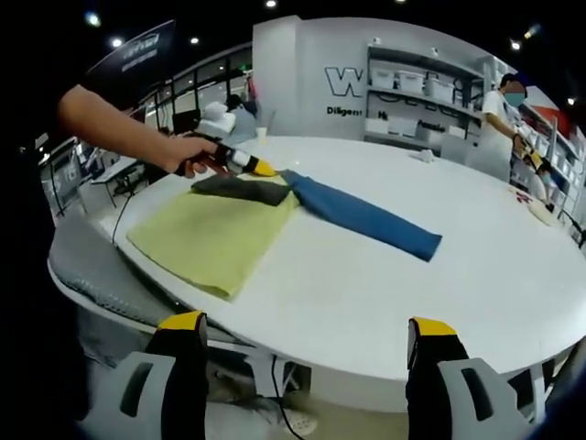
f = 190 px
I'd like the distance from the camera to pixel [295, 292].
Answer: 0.229 metres
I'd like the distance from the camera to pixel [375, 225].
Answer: 0.339 metres
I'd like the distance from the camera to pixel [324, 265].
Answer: 0.266 metres
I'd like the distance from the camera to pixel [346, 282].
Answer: 0.240 metres
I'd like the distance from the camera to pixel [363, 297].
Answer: 0.220 metres
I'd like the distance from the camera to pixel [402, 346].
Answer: 0.160 metres
